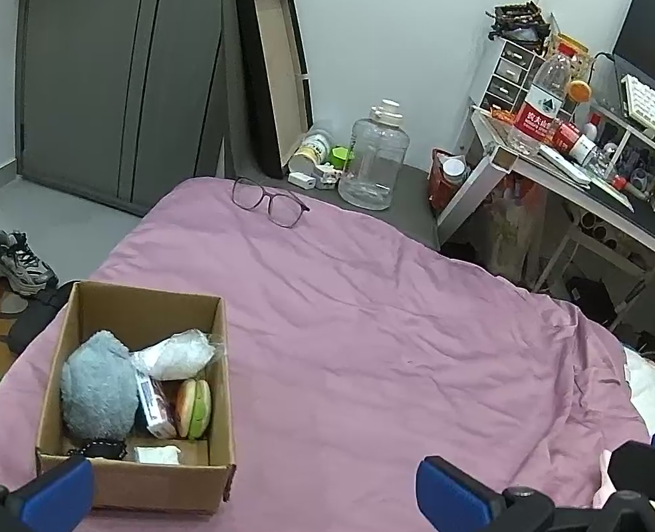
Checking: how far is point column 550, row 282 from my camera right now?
1.30 meters
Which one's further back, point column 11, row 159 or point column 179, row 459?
point column 11, row 159
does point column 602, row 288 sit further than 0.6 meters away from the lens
yes
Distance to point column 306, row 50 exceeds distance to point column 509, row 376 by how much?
0.59 meters
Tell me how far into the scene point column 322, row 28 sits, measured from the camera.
1.23 meters
